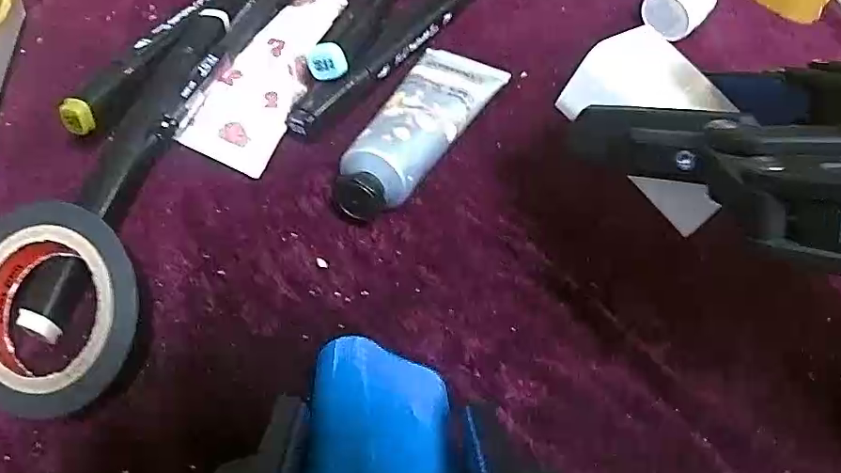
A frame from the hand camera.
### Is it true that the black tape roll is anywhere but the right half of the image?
yes

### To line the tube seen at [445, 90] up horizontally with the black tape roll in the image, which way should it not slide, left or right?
right

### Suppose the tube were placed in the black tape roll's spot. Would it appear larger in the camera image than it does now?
yes

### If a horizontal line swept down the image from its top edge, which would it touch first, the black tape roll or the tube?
the tube

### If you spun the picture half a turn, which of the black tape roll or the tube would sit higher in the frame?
the black tape roll

